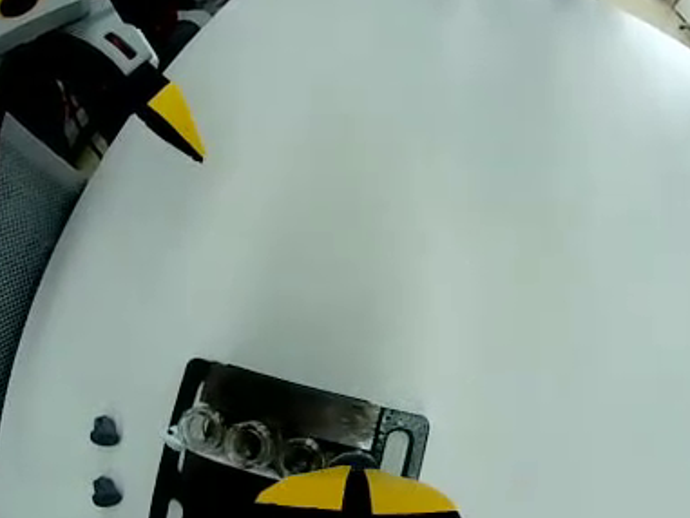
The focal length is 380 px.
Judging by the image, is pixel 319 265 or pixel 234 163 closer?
pixel 319 265

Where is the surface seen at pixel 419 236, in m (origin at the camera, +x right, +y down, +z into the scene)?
(0.047, -0.014, 0.240)

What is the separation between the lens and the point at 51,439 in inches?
7.17

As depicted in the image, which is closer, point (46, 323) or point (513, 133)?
point (46, 323)

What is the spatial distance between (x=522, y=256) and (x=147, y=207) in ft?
0.867

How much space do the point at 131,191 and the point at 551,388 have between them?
12.75 inches

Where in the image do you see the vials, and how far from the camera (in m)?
[243, 442], 0.143 m

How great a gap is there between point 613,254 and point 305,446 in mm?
245

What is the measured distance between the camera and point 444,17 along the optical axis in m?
0.364

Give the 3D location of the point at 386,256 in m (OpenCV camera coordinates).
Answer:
(0.025, -0.002, 0.234)

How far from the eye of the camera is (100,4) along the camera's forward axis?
160 mm

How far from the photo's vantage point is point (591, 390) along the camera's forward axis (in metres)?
0.193

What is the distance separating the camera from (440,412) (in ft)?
0.633

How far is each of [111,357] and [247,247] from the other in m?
0.116

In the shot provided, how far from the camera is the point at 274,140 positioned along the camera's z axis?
27.8 centimetres

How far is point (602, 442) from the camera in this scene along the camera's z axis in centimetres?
17.8

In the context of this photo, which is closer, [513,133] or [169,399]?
[169,399]

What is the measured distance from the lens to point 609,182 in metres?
0.262
